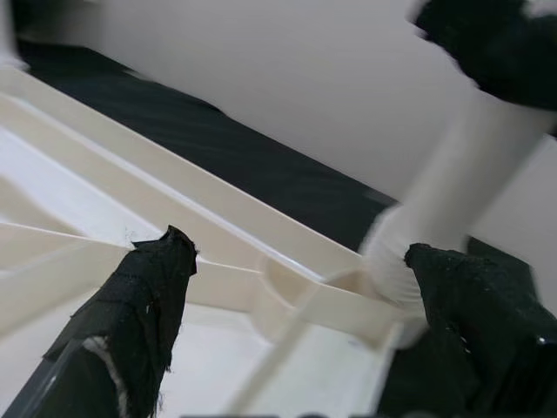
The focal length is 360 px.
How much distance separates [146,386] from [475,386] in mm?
63

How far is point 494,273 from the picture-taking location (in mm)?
76

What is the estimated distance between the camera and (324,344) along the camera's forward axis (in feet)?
0.763

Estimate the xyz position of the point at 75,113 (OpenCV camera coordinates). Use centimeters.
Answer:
(-20.9, -10.2, 36.0)

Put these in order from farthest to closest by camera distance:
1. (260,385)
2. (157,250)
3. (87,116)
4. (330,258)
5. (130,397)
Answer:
(87,116)
(330,258)
(260,385)
(157,250)
(130,397)

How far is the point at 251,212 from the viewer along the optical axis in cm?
29.8

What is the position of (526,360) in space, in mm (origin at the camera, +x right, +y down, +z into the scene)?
(42, 25, 60)

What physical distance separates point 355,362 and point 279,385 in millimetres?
57

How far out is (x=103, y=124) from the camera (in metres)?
0.349

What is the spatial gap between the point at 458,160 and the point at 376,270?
94 millimetres

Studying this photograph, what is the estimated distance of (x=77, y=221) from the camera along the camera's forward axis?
0.269 metres

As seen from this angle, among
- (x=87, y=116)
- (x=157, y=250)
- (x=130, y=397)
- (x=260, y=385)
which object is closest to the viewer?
(x=130, y=397)

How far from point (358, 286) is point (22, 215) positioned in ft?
0.821

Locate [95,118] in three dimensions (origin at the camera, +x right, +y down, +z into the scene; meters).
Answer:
(-0.185, -0.094, 0.353)

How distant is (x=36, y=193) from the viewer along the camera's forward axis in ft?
0.921

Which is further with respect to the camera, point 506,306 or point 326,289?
point 326,289

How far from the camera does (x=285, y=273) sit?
0.253 meters

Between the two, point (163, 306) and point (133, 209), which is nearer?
point (163, 306)

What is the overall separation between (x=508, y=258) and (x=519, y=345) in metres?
0.484

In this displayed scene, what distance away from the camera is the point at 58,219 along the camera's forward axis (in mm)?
264

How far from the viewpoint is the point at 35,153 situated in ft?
1.071

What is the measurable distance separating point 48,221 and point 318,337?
0.210 metres
